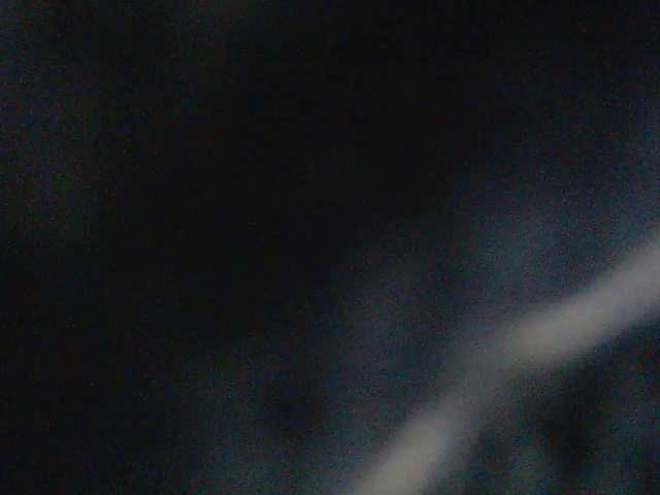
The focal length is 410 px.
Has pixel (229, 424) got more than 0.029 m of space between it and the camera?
no
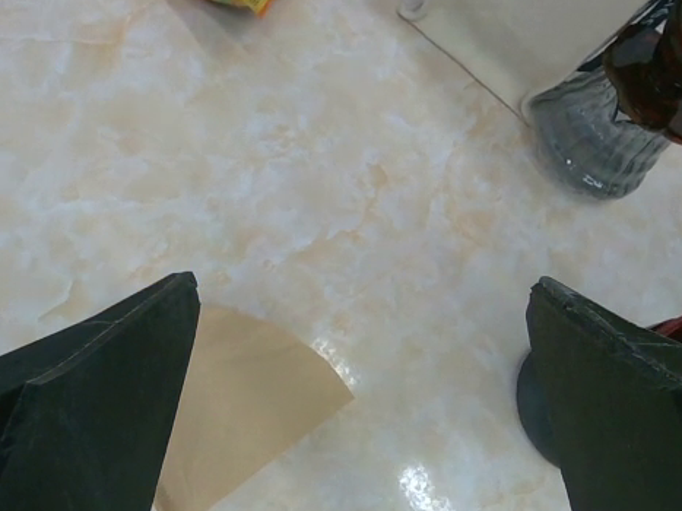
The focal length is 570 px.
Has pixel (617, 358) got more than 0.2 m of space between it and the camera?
no
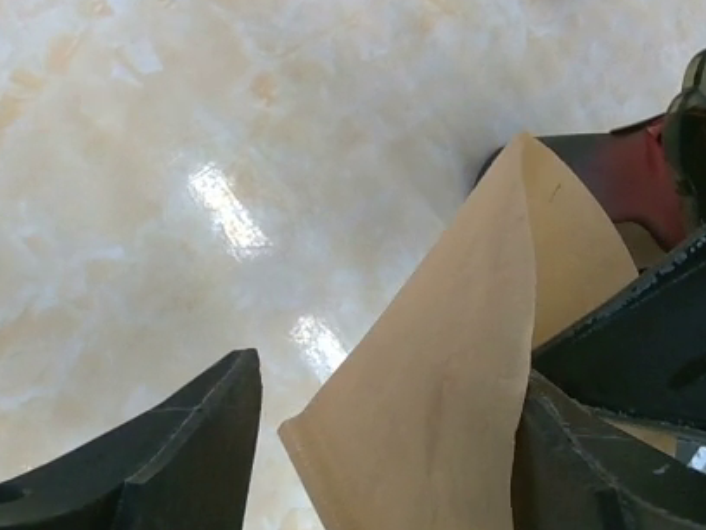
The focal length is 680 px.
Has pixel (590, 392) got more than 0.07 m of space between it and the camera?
yes
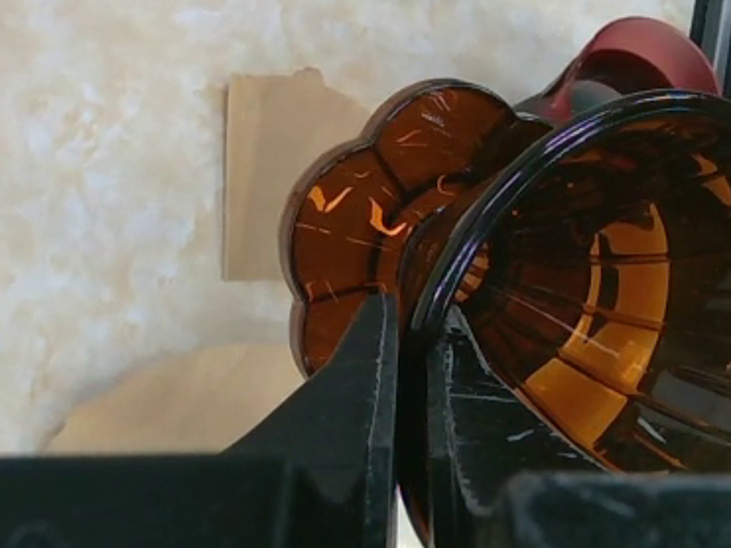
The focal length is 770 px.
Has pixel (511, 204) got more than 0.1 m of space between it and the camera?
yes
